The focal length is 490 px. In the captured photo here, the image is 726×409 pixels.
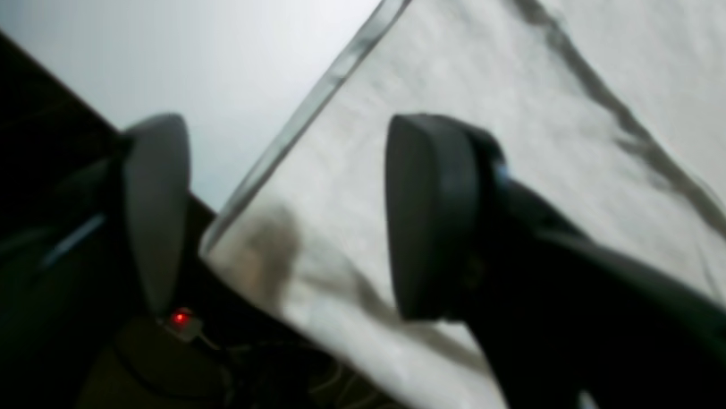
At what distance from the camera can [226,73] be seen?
16.1 cm

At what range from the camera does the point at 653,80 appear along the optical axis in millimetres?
229

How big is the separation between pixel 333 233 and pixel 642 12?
0.174 meters

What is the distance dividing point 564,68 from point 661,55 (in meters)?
0.053

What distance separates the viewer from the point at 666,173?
0.746 feet

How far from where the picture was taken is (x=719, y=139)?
241mm

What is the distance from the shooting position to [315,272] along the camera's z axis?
0.170m

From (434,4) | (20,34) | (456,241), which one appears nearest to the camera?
(456,241)

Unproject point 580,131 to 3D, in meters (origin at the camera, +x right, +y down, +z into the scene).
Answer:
(0.088, -0.031, 0.213)

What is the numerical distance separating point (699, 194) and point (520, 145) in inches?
3.61

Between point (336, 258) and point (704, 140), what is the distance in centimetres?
17.8

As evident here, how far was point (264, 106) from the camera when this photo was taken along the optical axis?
16.5 cm

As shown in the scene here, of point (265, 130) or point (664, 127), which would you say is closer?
point (265, 130)

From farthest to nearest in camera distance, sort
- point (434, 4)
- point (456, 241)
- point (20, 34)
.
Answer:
point (434, 4) → point (20, 34) → point (456, 241)

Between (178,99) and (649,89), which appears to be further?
(649,89)

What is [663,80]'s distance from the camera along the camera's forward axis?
0.759 ft

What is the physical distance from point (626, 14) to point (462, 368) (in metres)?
0.168

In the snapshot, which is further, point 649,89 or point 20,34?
point 649,89

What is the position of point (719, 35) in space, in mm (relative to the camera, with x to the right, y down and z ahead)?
(164, -80, 247)

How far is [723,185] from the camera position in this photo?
0.240 m

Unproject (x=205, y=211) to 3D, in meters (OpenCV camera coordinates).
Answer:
(-0.053, 0.002, 0.157)

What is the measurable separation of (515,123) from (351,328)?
0.103 meters

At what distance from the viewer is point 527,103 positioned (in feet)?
0.672
